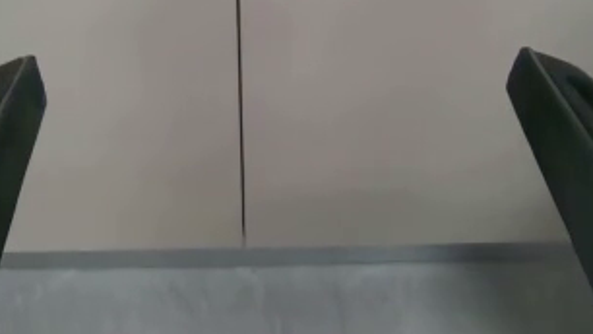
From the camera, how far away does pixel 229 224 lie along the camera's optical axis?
670 mm

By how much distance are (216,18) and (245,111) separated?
4.03 inches

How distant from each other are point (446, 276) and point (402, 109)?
0.339 meters

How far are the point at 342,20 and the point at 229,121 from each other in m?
0.140

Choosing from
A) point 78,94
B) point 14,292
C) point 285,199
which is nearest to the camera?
point 78,94

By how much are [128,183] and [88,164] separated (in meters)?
0.046

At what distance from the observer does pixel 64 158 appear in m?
0.571

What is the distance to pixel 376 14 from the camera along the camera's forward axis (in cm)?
49.0

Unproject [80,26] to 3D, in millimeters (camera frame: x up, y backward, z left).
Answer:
(109, -466, 169)

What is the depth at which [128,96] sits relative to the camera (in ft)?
1.715

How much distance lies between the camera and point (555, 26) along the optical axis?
20.49 inches

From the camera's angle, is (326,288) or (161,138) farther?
(326,288)

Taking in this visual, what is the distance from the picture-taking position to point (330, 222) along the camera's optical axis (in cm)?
68.2

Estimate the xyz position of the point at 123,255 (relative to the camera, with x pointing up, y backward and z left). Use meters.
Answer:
(-0.111, -0.788, 0.222)

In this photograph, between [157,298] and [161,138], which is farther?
[157,298]

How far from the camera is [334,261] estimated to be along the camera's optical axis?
826 millimetres

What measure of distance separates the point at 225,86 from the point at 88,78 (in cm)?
11.6

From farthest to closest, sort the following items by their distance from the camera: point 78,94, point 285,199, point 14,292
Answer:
point 14,292, point 285,199, point 78,94

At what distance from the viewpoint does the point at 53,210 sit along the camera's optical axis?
24.72 inches

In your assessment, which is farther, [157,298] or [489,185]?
[157,298]

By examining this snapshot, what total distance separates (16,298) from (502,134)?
0.591 meters

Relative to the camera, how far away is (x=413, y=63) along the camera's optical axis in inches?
20.88

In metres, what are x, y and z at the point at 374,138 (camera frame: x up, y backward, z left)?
(0.027, -0.595, -0.070)
